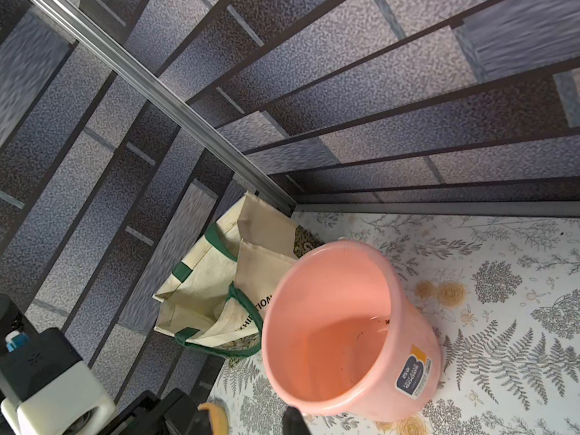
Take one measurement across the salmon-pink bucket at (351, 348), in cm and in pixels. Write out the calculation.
True size ≈ 19.7 cm
Edges: (273, 388), (409, 302)
Apparent size = √((409 − 273)² + (388 − 302)²) = 161 px
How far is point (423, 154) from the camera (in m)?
0.556
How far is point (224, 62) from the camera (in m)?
0.581
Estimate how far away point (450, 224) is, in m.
0.566
